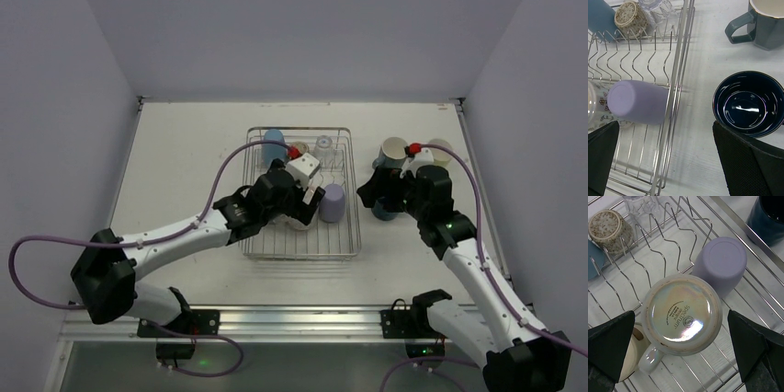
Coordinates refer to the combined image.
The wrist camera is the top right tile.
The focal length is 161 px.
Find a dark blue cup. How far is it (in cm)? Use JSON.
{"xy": [750, 104], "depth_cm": 27.5}
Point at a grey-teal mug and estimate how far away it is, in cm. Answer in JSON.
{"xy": [767, 20], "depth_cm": 19.8}
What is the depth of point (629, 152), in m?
0.358
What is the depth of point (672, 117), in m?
0.330
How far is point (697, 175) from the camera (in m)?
0.297
